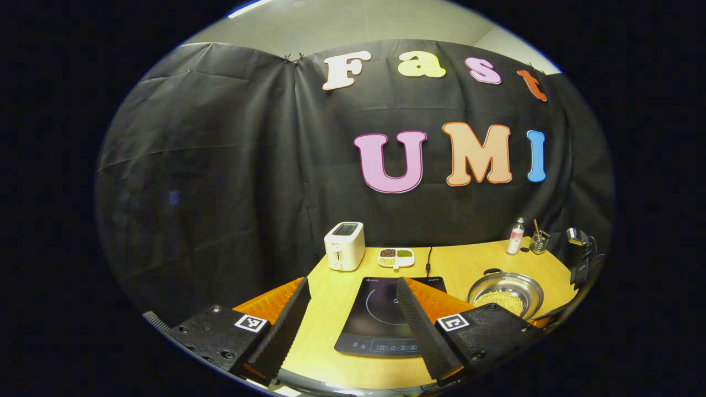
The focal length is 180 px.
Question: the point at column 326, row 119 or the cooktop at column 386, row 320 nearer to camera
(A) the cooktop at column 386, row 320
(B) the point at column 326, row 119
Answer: (A)

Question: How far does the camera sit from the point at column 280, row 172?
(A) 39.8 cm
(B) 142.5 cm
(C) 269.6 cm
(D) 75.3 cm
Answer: (D)

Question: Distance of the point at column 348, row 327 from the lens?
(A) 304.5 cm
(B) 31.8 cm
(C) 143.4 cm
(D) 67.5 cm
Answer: (B)

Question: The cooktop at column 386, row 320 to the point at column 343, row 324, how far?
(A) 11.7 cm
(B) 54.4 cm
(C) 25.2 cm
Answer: (A)

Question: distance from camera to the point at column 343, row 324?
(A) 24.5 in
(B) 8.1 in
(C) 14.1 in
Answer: (C)

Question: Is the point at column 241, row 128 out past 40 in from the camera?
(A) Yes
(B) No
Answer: (B)

